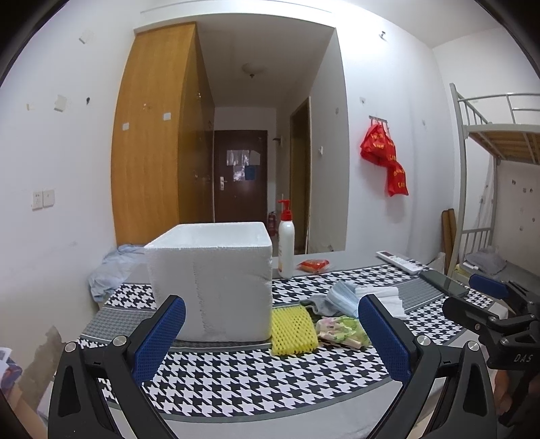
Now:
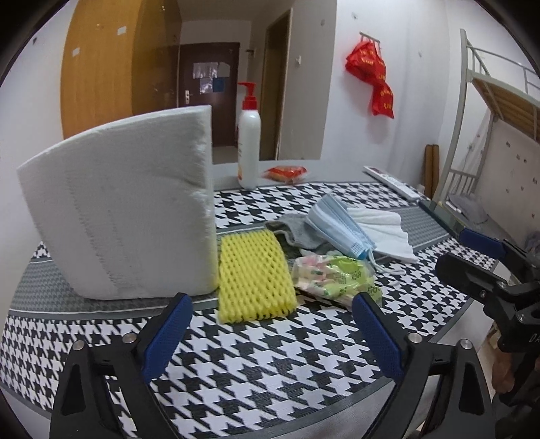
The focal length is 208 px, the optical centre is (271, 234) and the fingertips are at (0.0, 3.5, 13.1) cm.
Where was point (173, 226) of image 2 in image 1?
[253, 299]
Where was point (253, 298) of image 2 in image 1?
[292, 341]
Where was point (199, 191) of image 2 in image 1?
[268, 282]
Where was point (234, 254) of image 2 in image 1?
[280, 319]
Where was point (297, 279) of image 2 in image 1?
[319, 332]
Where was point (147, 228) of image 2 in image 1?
[238, 299]
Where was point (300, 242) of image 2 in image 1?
[322, 312]
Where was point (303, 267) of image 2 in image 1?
[322, 324]
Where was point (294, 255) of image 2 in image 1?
[318, 319]
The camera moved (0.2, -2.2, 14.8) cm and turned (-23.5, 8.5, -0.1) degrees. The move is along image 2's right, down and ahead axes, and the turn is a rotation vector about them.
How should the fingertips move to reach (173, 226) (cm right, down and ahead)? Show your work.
In image 1: (253, 299)
Lens distortion: too large to triangulate
Estimated depth ≈ 13.7 cm
Right of the camera ≈ -7.0 cm
Down from the camera ≈ -0.6 cm
From the fingertips = (right, down, depth) - fingertips = (-7.0, -0.6, 13.7) - (0.0, 3.5, 13.1) = (-7.0, -4.1, 0.6) cm
Between the fingers? no
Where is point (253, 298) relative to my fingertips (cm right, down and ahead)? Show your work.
In image 1: (292, 341)
Lens distortion: too large to triangulate
Estimated depth ≈ 17.4 cm
Right of the camera ≈ -1.6 cm
Down from the camera ≈ 5.5 cm
From the fingertips = (right, down, depth) - fingertips = (-1.6, 5.5, 17.4) - (0.0, 3.5, 13.1) = (-1.6, 2.0, 4.3) cm
Between the fingers? no
